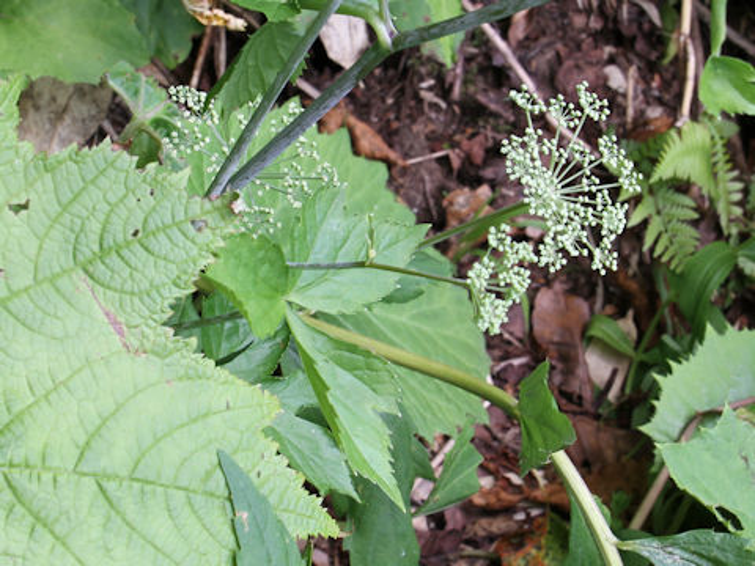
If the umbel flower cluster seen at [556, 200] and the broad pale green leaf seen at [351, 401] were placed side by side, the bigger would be the umbel flower cluster.
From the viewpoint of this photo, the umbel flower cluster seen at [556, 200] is 43 cm away.
